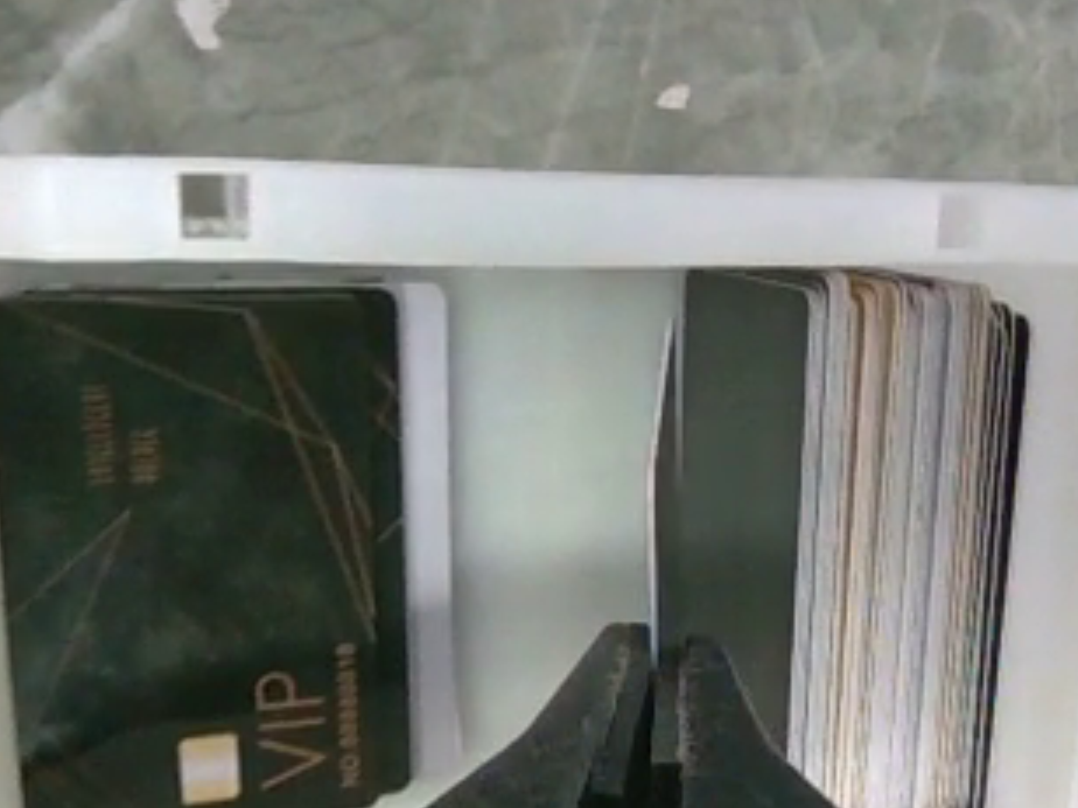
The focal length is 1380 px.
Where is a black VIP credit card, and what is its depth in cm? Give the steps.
Position in the image: (194, 445)
Endpoints: (5, 575), (399, 540)
Apparent size = sqrt((399 - 5)^2 + (575 - 540)^2) = 396 px
Physical size ≈ 5.8 cm
Depth = focal length * physical size / apparent size = 1380 * 5.8 / 396 = 20.2 cm
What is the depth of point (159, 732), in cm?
21.6
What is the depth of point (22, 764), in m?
0.21
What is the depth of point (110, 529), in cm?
20.7
